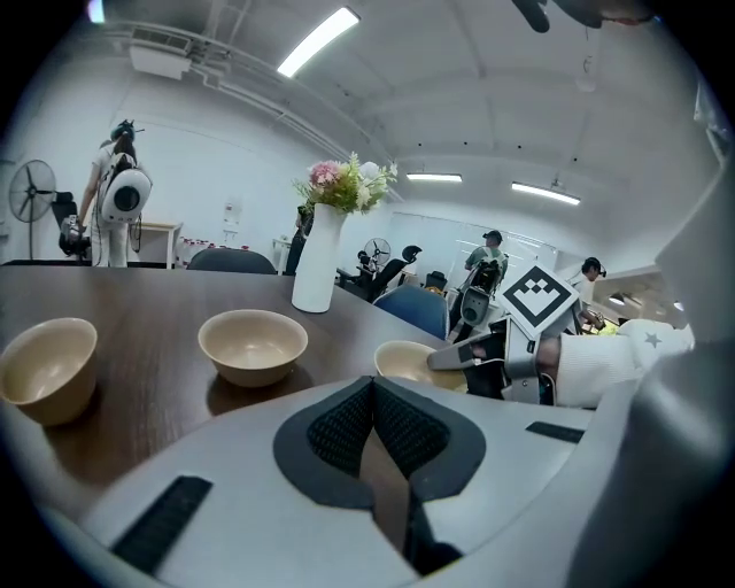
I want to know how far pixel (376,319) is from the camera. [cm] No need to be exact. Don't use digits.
Forty-six centimetres
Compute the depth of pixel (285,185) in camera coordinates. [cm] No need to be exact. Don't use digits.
Two hundred sixty-three centimetres
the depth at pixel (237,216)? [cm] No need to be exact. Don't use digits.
Two hundred twenty-two centimetres
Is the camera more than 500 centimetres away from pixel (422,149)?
No
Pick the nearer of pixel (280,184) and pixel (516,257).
Pixel (280,184)
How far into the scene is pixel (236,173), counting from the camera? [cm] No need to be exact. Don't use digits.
One hundred ninety-eight centimetres
